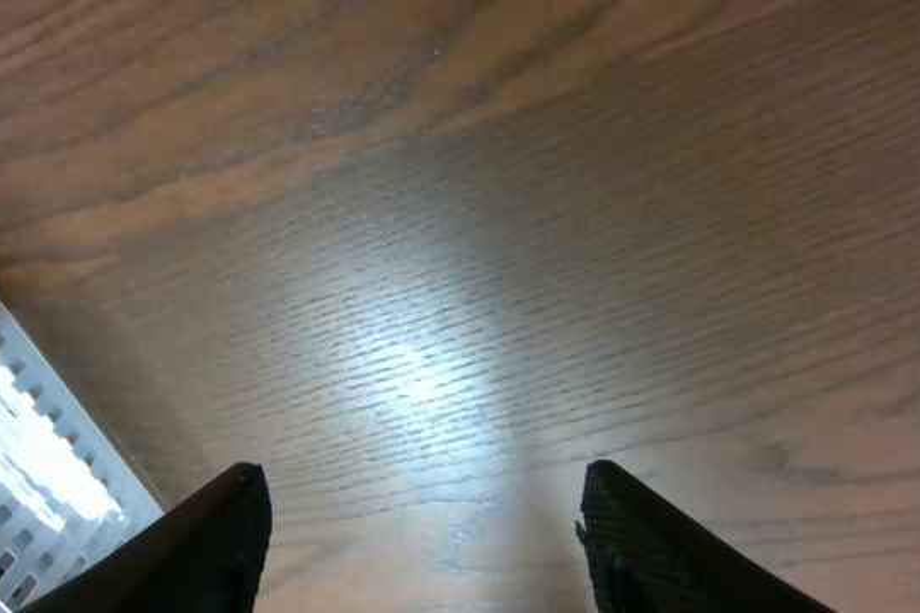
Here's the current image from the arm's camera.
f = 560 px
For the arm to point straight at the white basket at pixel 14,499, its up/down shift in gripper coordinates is 93 mm down.
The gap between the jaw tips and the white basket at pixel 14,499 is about 210 mm.
